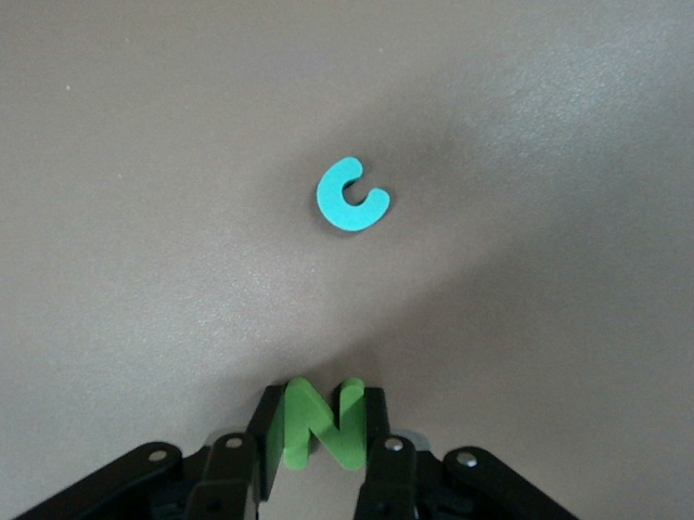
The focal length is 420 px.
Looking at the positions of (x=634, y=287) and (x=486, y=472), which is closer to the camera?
(x=486, y=472)

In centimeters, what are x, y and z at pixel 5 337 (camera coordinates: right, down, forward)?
(-13.2, 2.8, 16.0)

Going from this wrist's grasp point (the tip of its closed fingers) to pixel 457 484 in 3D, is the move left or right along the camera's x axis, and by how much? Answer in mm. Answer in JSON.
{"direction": "right", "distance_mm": 37}

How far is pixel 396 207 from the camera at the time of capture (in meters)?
0.153

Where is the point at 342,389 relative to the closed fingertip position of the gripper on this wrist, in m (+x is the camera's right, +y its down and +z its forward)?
(0.007, -0.017, -0.013)

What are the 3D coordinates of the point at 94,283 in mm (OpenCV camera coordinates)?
(-97, 7, 158)

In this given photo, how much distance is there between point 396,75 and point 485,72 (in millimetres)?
32

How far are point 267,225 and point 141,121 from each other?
0.198 ft

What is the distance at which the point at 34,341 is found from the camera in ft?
0.524

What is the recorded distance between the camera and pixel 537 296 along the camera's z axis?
0.154m

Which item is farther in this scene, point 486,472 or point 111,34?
point 111,34

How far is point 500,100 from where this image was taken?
0.150 metres

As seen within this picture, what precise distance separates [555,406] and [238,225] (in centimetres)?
13.6

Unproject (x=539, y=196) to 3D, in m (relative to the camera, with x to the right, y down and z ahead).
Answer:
(0.068, -0.025, 0.152)

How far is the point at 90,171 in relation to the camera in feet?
0.510

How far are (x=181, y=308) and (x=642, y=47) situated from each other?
0.191 metres

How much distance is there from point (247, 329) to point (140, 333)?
0.041 meters

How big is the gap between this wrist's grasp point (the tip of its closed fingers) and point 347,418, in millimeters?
22

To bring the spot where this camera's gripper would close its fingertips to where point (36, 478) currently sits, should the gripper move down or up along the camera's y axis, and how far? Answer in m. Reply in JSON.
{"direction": "down", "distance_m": 0.021}

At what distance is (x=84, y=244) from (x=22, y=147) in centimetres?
4.2

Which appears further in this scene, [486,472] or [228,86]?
[228,86]

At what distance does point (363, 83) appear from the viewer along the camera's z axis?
0.151 metres

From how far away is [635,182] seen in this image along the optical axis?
15.0cm

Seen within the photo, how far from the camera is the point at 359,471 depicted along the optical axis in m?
0.160

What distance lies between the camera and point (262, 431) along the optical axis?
0.414ft
